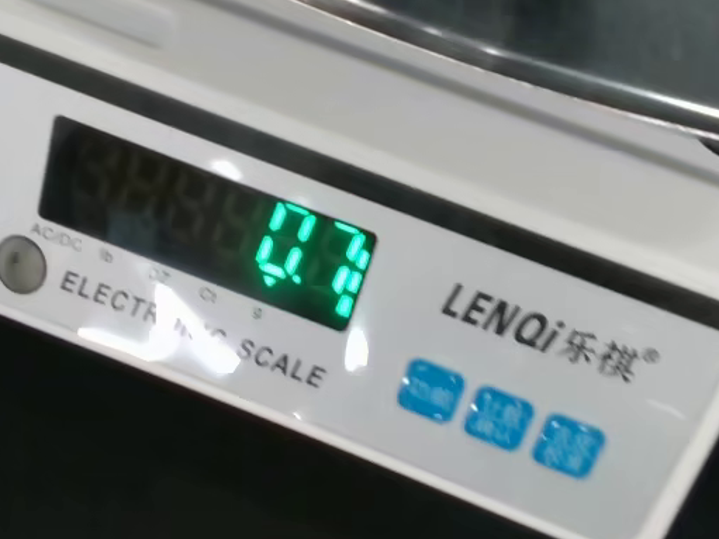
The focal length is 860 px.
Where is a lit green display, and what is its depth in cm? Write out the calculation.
Pixel: (311, 263)
Opposite edges: (46, 166), (361, 284)
Span in pixels = sqrt((361 - 46)^2 + (284 - 166)^2) = 336 px
True span ≈ 7.6 cm
Depth = focal length * true span / span in pixels = 860 * 7.6 / 336 = 19.5 cm
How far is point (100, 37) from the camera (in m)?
0.185
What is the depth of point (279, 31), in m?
0.183
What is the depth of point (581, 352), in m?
0.183
